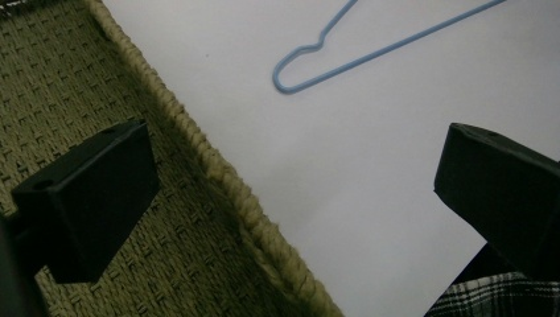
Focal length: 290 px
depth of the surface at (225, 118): 23.4 cm.
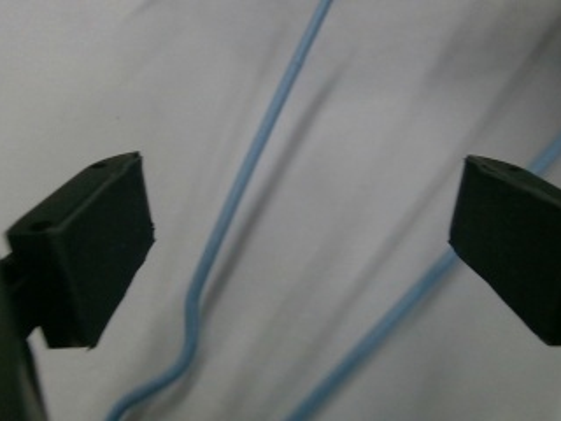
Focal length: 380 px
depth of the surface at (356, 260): 14.9 cm.
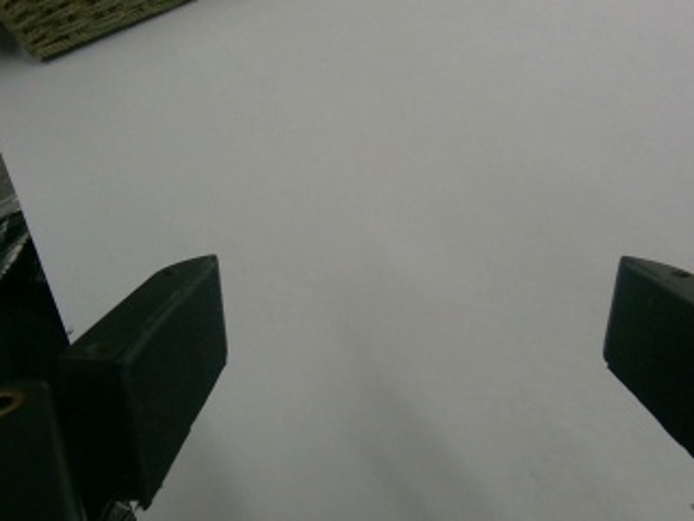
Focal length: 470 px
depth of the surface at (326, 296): 22.6 cm.
